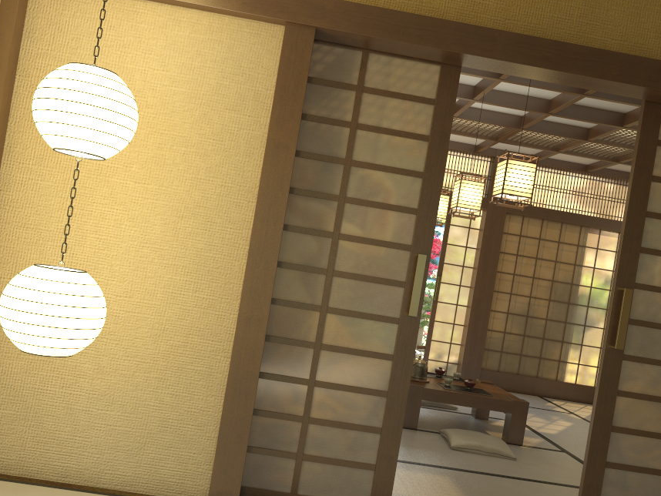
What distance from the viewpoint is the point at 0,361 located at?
304cm

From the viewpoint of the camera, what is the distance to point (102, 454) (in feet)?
10.1

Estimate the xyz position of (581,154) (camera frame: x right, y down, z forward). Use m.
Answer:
(2.87, -1.07, 7.92)

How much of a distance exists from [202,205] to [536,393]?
265 inches

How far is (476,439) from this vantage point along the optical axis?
5065 mm

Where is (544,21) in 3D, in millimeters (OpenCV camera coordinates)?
(1010, -1072, 3287)

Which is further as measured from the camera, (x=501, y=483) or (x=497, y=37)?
(x=501, y=483)

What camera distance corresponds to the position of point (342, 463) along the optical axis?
3.29 m

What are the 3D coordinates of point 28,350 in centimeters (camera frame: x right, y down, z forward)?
(-104, 35, 231)

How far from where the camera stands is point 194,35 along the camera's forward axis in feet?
10.3

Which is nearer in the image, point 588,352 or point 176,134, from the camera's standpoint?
point 176,134

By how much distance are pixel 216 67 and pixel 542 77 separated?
5.11ft

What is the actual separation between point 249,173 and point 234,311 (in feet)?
2.10

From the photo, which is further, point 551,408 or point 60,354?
point 551,408

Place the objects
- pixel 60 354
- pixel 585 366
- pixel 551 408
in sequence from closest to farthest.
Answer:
pixel 60 354
pixel 551 408
pixel 585 366

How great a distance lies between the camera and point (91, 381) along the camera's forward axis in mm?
3070

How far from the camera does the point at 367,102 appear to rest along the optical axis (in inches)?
131

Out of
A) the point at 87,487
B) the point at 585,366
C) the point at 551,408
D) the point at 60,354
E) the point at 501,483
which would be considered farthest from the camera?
the point at 585,366

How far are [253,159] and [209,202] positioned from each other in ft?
0.91

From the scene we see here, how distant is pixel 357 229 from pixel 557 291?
6.16m

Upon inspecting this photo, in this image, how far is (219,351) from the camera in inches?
123

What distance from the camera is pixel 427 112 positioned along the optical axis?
3362mm

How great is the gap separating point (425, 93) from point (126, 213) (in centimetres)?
154
